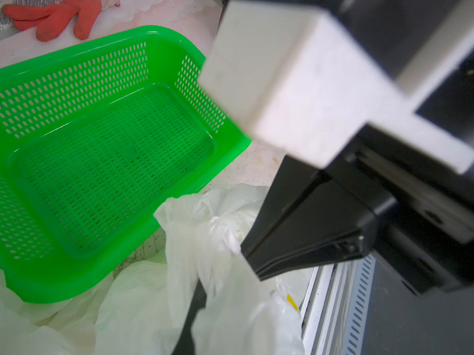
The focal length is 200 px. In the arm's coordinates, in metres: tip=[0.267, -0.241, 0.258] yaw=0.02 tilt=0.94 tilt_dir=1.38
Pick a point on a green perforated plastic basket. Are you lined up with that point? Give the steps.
Green perforated plastic basket: pixel (86, 132)
Going straight down, the gripper lands at: (166, 276)
Offset right in the image: about -0.155 m
Offset up in the image: about 0.211 m
Image right, in the arm's axes = (cos(yaw), sin(yaw)) = (cos(0.02), sin(0.02)) = (1.000, 0.020)
Image up, in the arm's axes = (-sin(yaw), cos(yaw)) = (-0.020, 1.000)
Move = offset right * image right + offset up * image up = -0.155 * (1.000, 0.020) + 0.211 * (-0.020, 1.000) = (-0.159, 0.208) m
Target = tip + move = (0.267, -0.241) + (-0.159, 0.208) = (0.108, -0.033) m
Distance to move = sqrt((-0.159)^2 + 0.208^2) = 0.262 m
Lined up (within 0.02 m)? 0.262 >= 0.02, so no
